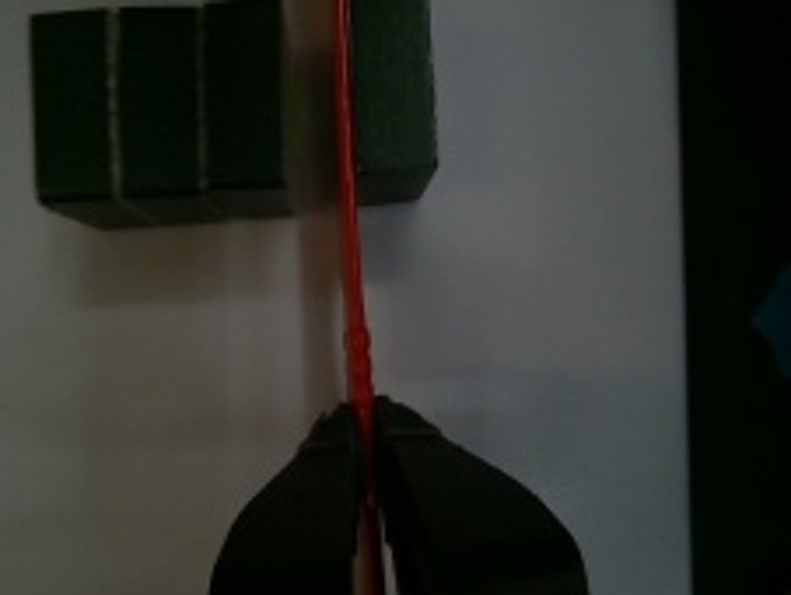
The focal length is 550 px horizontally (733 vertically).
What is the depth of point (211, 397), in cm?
14.5
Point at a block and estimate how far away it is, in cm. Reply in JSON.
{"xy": [155, 110], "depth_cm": 10.8}
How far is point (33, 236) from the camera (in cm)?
14.4
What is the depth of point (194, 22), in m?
0.108
